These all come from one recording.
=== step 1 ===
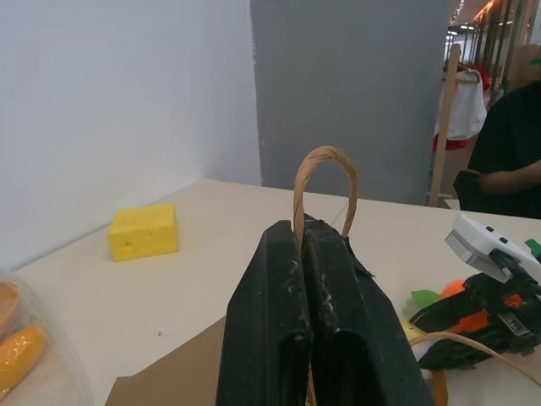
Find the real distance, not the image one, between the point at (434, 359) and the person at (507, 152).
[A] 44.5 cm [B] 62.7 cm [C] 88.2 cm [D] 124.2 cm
[C] 88.2 cm
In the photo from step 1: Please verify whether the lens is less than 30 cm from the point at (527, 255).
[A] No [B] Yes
[B] Yes
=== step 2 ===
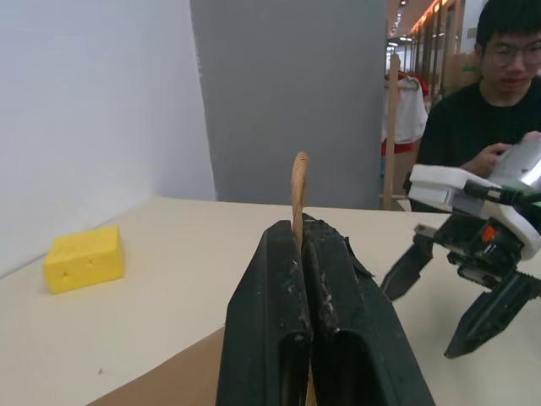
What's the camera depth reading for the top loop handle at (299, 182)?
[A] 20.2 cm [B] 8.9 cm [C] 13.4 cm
[B] 8.9 cm
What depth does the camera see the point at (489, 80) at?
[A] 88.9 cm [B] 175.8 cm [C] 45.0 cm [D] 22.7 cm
[A] 88.9 cm
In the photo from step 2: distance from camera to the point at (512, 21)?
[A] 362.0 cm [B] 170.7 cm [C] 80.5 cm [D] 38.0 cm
[C] 80.5 cm
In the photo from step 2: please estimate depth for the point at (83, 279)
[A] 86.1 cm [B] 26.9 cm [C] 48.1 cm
[C] 48.1 cm
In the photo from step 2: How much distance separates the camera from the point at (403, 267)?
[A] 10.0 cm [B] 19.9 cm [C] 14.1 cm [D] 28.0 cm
[D] 28.0 cm
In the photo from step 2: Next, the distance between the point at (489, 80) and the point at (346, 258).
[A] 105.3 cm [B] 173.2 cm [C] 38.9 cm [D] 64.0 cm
[A] 105.3 cm
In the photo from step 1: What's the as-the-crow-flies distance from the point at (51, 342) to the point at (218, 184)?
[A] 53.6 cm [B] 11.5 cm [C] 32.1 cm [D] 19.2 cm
[A] 53.6 cm
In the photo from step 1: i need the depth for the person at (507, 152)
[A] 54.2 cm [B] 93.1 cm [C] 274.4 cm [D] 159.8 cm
[B] 93.1 cm
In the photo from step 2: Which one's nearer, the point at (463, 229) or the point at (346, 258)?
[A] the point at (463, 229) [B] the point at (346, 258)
[B] the point at (346, 258)
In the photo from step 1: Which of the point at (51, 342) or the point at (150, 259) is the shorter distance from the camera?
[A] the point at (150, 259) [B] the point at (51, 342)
[B] the point at (51, 342)
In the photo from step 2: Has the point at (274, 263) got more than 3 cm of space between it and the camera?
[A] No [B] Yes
[B] Yes
